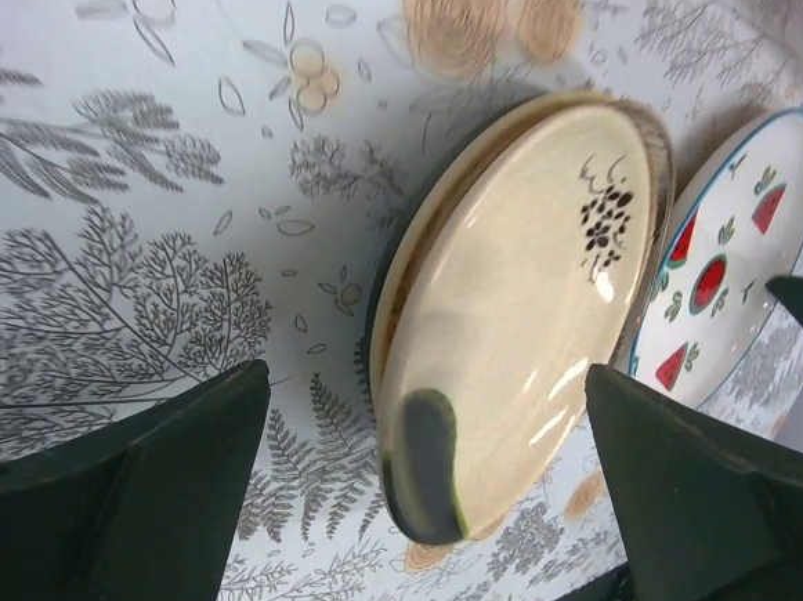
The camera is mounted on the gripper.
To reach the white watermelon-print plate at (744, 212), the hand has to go right.
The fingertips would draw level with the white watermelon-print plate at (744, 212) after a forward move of 187 mm.
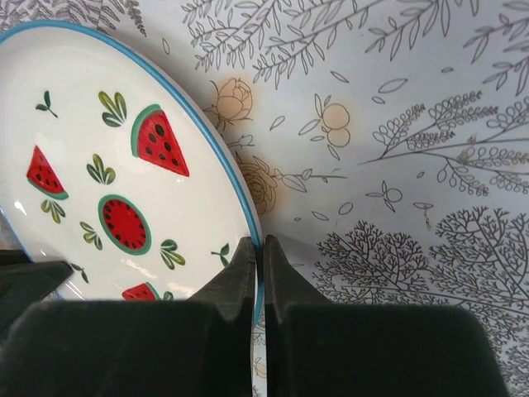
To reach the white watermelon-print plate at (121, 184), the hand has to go left.
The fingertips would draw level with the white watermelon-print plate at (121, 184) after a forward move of 40 mm.
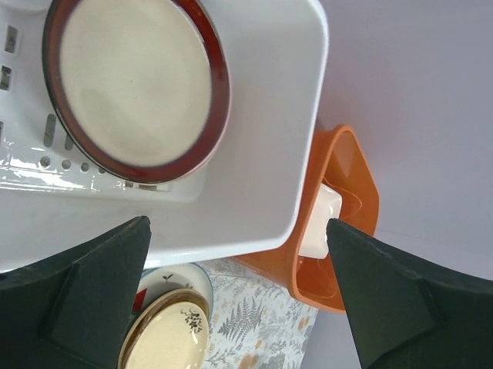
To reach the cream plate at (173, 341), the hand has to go left.
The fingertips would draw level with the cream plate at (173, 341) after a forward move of 22 mm.
